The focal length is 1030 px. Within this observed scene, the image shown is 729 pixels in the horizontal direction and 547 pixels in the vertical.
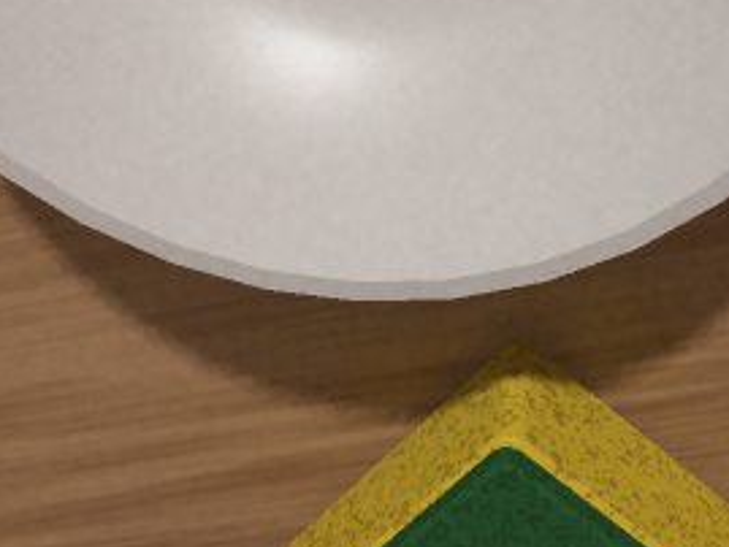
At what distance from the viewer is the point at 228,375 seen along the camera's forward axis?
20.2 centimetres

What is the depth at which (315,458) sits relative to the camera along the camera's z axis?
20.8cm

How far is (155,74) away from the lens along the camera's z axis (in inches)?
6.15

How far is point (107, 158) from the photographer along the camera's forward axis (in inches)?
5.92

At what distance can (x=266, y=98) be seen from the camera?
0.16m

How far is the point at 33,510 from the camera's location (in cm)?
22.8

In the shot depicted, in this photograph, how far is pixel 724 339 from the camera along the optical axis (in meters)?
0.18

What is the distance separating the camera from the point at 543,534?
0.16 m
